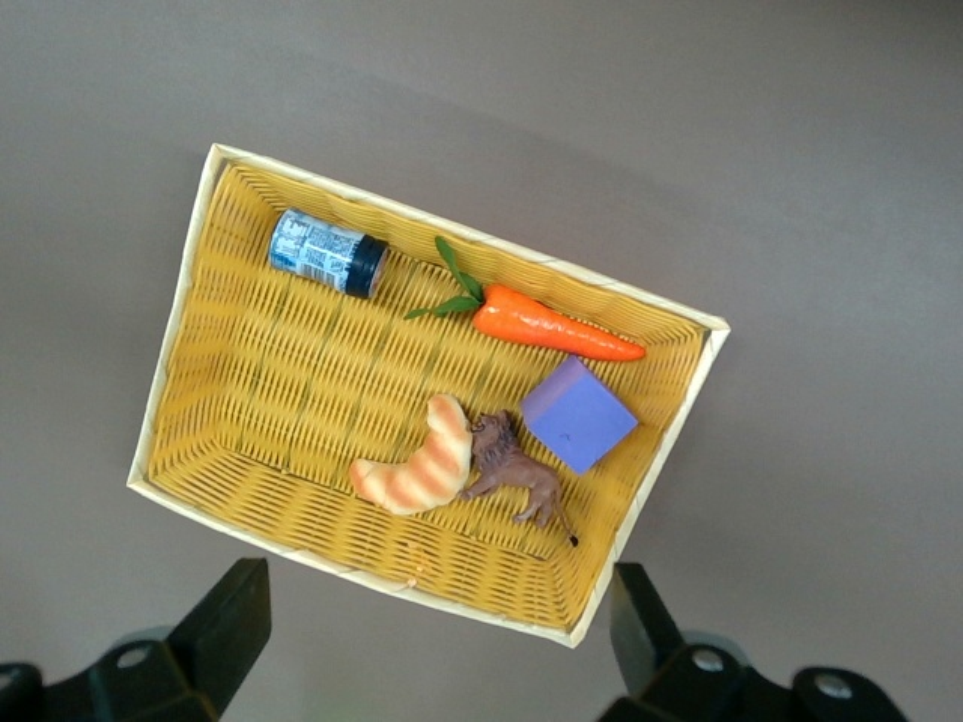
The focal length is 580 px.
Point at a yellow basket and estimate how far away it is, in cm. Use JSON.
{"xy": [167, 376], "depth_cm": 44.0}
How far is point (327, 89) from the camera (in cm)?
45.3
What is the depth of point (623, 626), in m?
0.13
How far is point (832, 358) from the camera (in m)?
0.49
